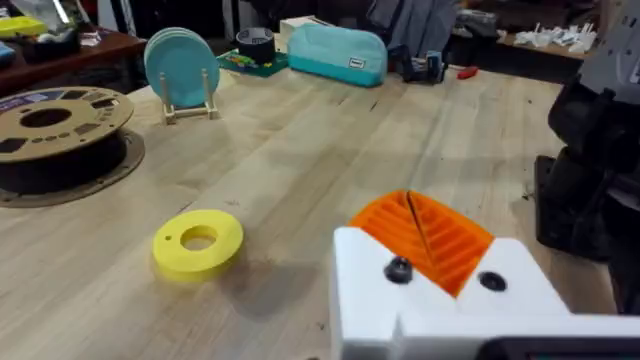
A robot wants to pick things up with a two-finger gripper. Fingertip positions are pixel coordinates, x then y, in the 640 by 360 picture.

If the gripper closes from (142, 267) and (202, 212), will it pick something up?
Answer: Yes

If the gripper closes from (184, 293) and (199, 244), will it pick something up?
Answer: Yes

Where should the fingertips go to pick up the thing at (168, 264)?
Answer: [[201, 246], [252, 234]]

